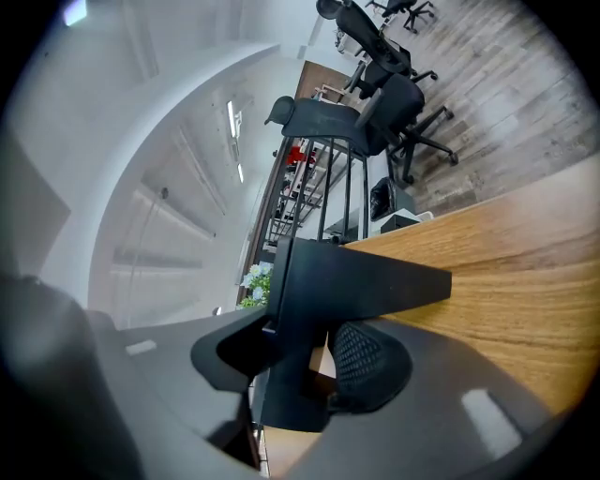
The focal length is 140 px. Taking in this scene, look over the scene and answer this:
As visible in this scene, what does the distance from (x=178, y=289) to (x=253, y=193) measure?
421.2cm

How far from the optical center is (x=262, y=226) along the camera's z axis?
2.495 ft

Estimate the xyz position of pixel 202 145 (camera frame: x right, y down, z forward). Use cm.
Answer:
(-244.8, -228.5, 269.2)

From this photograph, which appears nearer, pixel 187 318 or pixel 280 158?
pixel 280 158

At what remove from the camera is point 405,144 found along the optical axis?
2.720 ft

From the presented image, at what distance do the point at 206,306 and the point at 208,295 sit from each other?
1.379 ft

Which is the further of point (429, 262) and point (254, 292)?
point (254, 292)

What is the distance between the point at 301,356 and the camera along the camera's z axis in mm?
81

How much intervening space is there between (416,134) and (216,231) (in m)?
5.976

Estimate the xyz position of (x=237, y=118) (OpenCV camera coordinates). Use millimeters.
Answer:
(-1690, -3173, 2893)

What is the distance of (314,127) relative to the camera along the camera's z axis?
768 mm

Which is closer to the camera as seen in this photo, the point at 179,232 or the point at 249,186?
the point at 179,232

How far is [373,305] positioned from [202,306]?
6.324 metres

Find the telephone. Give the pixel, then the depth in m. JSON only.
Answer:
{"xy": [356, 280], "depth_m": 0.086}

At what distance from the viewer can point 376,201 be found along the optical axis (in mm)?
945

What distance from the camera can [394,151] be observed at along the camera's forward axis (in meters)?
1.095

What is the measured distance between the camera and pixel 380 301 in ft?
0.280

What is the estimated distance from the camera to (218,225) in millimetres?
5069
